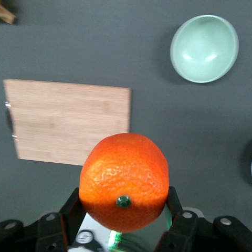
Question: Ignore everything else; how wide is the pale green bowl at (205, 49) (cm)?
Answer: 13.9 centimetres or so.

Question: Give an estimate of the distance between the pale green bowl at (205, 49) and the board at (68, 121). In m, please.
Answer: Estimated: 0.392 metres.

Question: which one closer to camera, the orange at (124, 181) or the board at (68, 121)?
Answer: Pretty sure it's the orange.

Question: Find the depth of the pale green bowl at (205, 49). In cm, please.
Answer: 46.5 centimetres from the camera.

